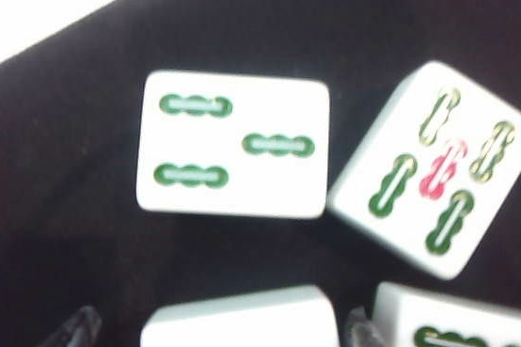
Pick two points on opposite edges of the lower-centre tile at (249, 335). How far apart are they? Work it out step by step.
Actual span ~ 4.4 cm
Endpoints: (141, 335), (338, 335)
Apparent span = 338 - 141 = 197 px
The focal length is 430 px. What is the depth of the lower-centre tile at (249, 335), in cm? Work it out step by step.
Depth = focal length * actual span / apparent span = 430 * 4.4 / 197 = 9.6 cm
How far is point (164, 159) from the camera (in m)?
0.099
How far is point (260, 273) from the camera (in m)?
0.119
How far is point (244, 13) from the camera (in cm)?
12.7
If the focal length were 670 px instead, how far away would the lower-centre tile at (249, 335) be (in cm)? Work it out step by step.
Depth = focal length * actual span / apparent span = 670 * 4.4 / 197 = 15.0 cm
